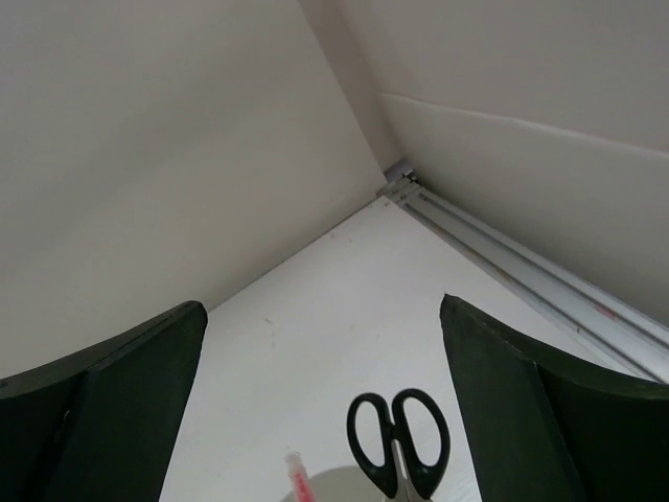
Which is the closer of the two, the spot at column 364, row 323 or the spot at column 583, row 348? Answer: spot at column 583, row 348
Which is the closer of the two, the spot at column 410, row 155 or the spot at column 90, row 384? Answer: spot at column 90, row 384
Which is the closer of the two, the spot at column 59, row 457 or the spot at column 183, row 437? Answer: spot at column 59, row 457
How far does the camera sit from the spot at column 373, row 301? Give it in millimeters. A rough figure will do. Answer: 519
